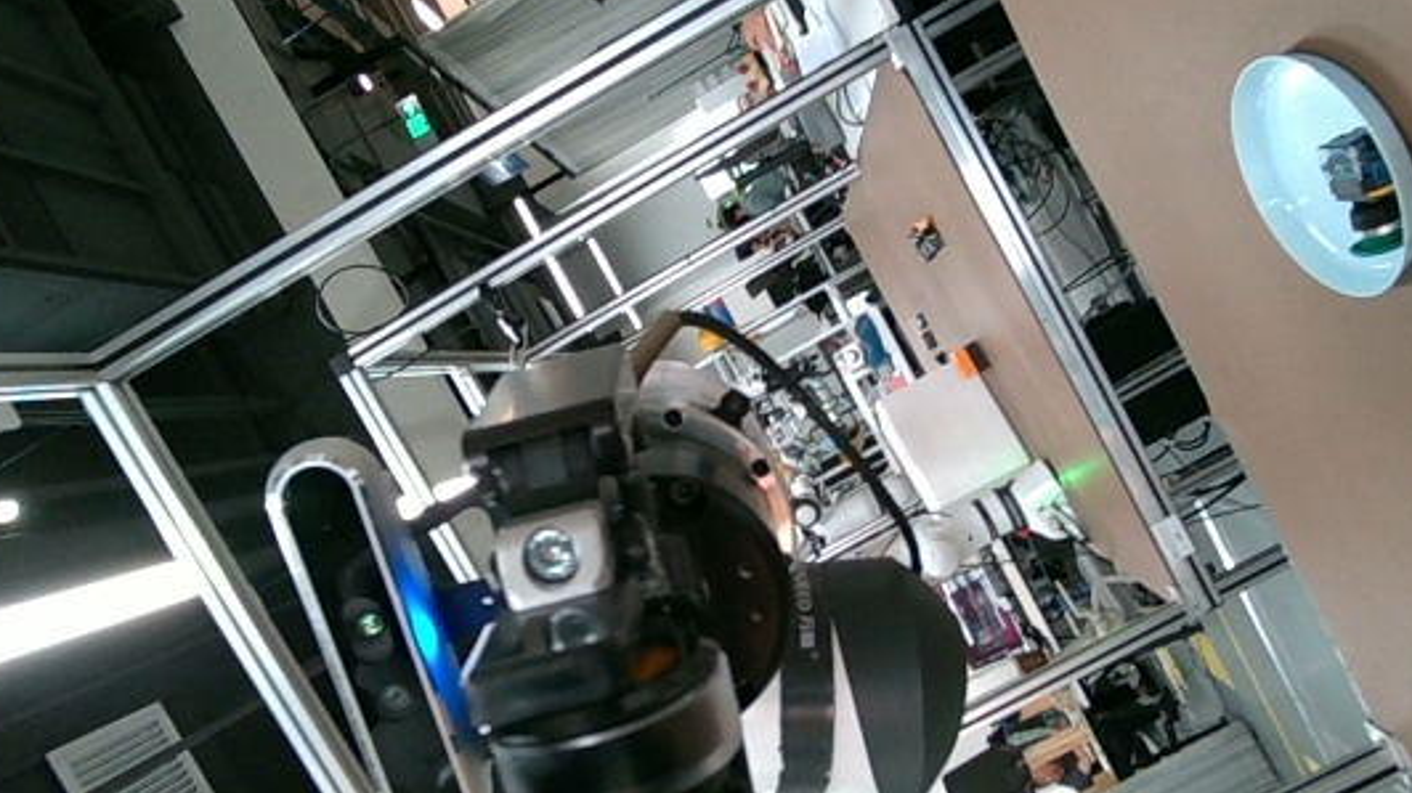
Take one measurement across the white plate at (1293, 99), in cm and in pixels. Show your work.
Actual span ≈ 17.8 cm
Edges: (1271, 56), (1388, 288)
Span in the image = √((1388 - 1271)² + (288 - 56)²) = 260 px
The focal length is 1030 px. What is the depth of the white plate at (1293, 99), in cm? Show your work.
Distance = focal length × actual span / span in the image = 1030 × 17.8 / 260 = 70.5 cm
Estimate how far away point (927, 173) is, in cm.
216.1
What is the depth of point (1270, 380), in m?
1.014
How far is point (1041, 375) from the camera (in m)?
2.118
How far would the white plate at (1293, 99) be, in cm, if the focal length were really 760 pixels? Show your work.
Distance = focal length × actual span / span in the image = 760 × 17.8 / 260 = 52.0 cm
